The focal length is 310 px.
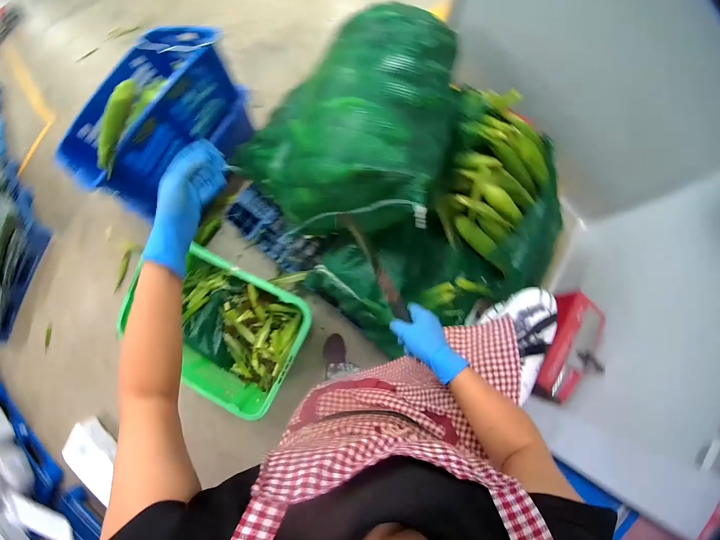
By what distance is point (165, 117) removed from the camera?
779mm

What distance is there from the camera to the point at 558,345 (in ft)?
2.92

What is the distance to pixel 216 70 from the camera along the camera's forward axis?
0.86 meters

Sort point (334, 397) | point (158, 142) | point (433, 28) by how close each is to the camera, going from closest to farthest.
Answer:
point (334, 397)
point (433, 28)
point (158, 142)

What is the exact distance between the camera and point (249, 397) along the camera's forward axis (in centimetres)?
105.8

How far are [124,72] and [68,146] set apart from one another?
0.39 metres

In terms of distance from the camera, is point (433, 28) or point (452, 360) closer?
point (452, 360)

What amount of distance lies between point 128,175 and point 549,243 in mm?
1449

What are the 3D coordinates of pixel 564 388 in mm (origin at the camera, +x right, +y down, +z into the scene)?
(732, 404, 864)

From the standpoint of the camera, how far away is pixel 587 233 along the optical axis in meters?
1.60

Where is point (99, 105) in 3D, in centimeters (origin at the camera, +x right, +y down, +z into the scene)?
(-100.9, -67.5, 77.9)

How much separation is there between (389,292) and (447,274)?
0.51 metres

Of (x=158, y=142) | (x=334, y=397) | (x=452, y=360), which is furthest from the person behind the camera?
(x=158, y=142)

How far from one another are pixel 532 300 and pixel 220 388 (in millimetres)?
1028

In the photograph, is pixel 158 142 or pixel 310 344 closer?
pixel 158 142

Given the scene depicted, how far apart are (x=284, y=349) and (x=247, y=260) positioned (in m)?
0.47

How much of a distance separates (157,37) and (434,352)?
1.42 metres

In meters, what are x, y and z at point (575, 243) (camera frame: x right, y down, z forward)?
(1.196, -0.142, 1.407)

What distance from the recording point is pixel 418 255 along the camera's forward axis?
3.149 ft

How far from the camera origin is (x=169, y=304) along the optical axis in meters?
0.31

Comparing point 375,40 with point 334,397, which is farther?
point 375,40

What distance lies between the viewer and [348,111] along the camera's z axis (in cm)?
63.6

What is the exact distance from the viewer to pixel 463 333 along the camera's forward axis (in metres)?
0.57
